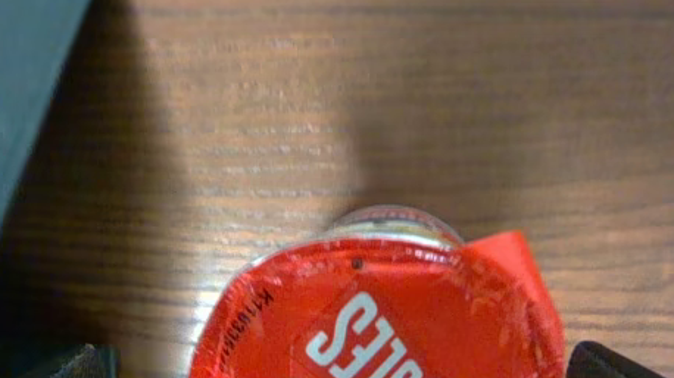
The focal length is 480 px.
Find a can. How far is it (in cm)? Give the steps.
Pixel: (377, 361)
Endpoints: (200, 339), (562, 339)
Size in pixels = 562 - 200 = 362 px
Actual size ≈ 6.3 cm
Distance = focal length * actual size / size in pixels = 480 * 6.3 / 362 = 8.4 cm
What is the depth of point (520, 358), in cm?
7.7
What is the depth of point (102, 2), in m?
0.19
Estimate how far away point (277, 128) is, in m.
0.18
